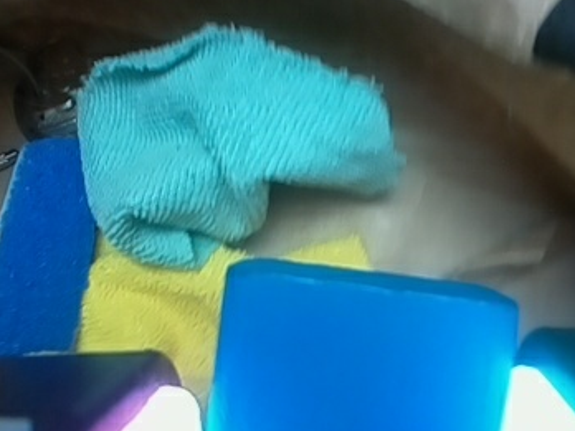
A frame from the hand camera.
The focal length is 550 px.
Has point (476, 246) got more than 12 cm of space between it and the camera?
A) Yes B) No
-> A
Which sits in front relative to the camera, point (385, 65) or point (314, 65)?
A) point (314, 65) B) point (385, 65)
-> A
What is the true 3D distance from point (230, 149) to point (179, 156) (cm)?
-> 1.9 cm
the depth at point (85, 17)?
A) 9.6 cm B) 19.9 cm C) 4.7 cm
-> B
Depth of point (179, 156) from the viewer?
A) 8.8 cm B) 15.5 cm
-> B
